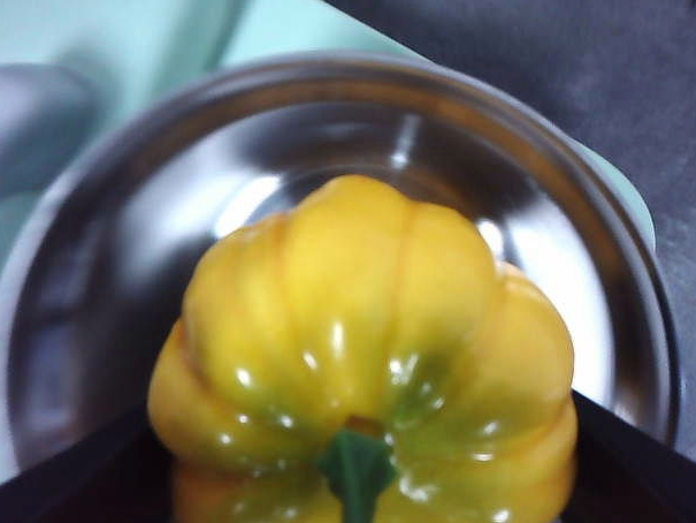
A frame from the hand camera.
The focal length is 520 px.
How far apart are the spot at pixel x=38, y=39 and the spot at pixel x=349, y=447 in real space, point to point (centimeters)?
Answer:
15.6
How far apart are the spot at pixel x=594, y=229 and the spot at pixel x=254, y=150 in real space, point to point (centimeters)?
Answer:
10.7
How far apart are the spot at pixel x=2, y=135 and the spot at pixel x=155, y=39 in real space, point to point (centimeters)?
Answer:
5.4
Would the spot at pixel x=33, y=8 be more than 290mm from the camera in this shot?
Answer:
No
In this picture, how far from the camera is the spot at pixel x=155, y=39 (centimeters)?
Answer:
16.1
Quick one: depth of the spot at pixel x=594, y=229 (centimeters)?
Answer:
15.8
